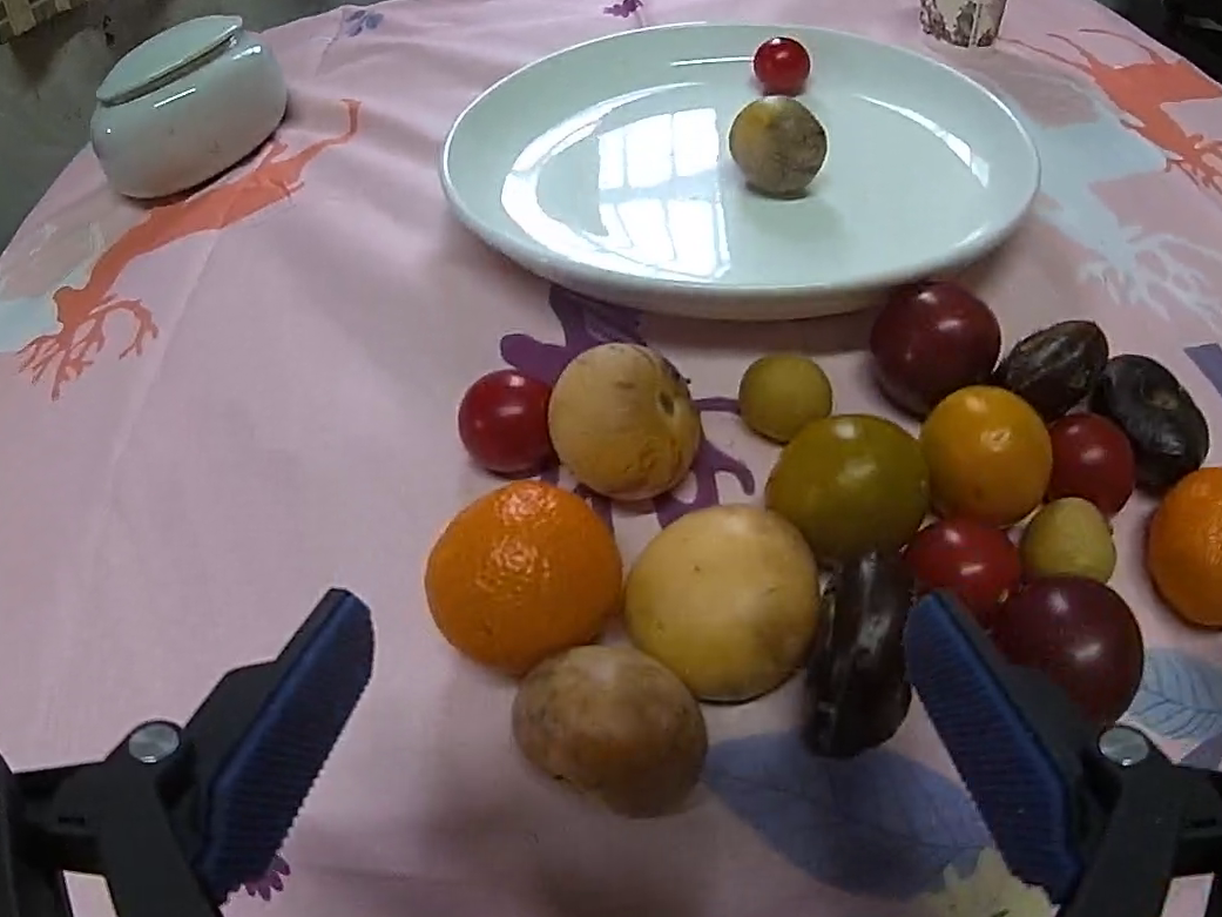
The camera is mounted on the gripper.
Input: Would the pale yellow fruit near (626, 426) make it through a 7 cm-wide passage?
Output: Yep.
Input: Please tell me whether the mottled green-brown fruit near (600, 717) or the pale yellow fruit near (626, 426) is farther from the camera.
Output: The pale yellow fruit.
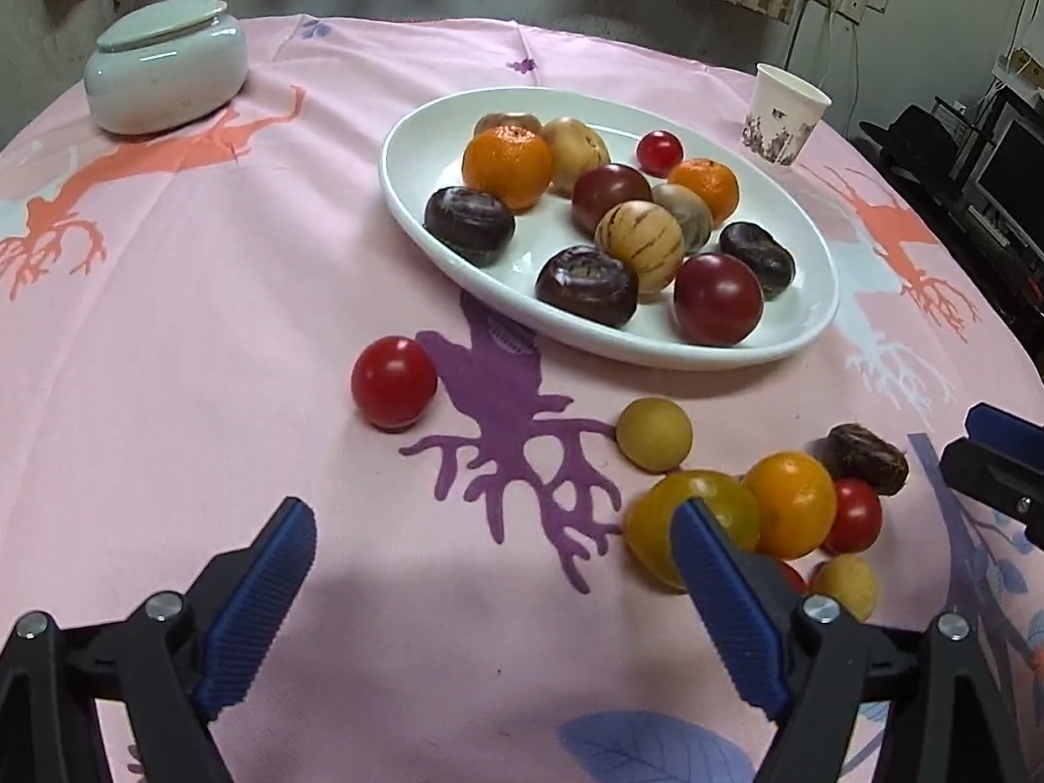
Input: Would the small red cherry tomato near (395, 380) make it through a 4.4 cm-wide passage?
Output: Yep.
Input: Please tell me whether the squat white ceramic jar or the small red cherry tomato near (395, 380) is farther from the camera.
Output: The squat white ceramic jar.
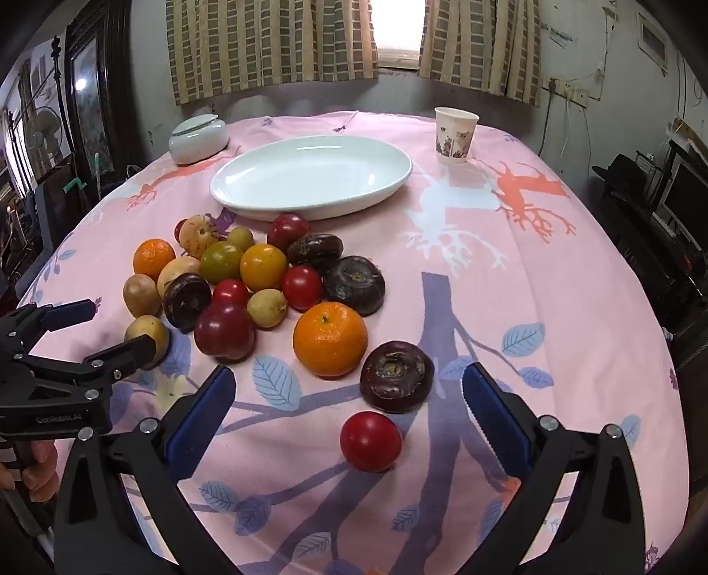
Input: Please tell me whether the white oval plate or the orange near (330, 336) is farther from the camera.
Output: The white oval plate.
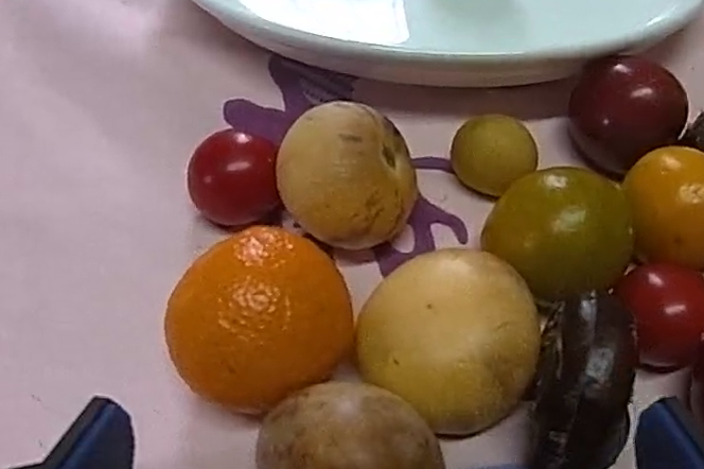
Input: Please tell me whether the pale yellow fruit near (342, 161) or the mottled green-brown fruit near (349, 457) is farther from the camera.
Output: The pale yellow fruit.
